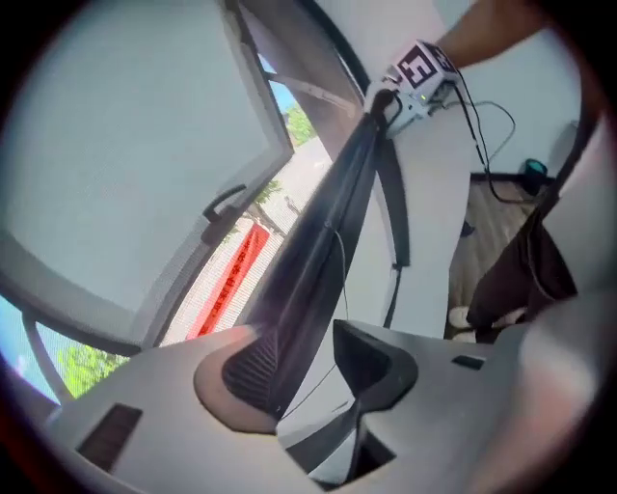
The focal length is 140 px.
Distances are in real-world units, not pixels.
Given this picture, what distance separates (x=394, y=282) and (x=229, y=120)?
1103 mm

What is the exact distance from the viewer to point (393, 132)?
0.34 meters

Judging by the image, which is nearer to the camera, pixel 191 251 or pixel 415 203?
pixel 191 251

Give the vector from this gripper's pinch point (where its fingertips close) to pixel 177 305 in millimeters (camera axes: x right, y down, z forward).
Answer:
(-312, 85, 146)

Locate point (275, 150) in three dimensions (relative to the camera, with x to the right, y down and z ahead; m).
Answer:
(-0.121, -0.345, 0.462)

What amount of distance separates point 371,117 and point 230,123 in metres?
0.39

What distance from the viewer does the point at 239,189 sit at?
0.31 m

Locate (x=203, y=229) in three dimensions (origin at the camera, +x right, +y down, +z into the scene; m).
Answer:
(-0.261, -0.042, 0.315)

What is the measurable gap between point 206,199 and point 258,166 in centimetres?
20.4

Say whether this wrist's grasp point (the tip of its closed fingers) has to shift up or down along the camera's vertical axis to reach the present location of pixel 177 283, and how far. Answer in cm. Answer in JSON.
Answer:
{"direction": "down", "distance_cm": 3.3}

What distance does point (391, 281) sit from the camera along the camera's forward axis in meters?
0.85

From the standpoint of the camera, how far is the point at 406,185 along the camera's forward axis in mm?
471

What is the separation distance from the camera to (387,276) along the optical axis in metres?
0.82

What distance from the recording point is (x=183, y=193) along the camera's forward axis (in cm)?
25.5

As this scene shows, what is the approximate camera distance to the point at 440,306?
0.62m

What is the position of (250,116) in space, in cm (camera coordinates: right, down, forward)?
(-17.6, -39.0, 33.3)

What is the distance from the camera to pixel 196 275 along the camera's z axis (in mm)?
289

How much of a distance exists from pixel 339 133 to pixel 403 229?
51.9 cm

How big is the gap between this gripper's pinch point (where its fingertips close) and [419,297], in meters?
0.92

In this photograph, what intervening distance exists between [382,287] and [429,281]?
324 mm

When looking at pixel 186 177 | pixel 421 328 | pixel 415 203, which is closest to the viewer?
pixel 186 177

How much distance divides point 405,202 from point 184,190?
73.2 cm

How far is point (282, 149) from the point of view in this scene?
484 mm

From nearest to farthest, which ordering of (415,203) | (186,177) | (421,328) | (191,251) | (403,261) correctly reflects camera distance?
(186,177) < (191,251) < (415,203) < (421,328) < (403,261)

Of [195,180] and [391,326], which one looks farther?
[391,326]

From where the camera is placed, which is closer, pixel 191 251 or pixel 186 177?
pixel 186 177

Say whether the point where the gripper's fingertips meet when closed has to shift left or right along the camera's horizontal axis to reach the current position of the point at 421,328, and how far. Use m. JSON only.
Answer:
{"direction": "right", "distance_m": 0.606}
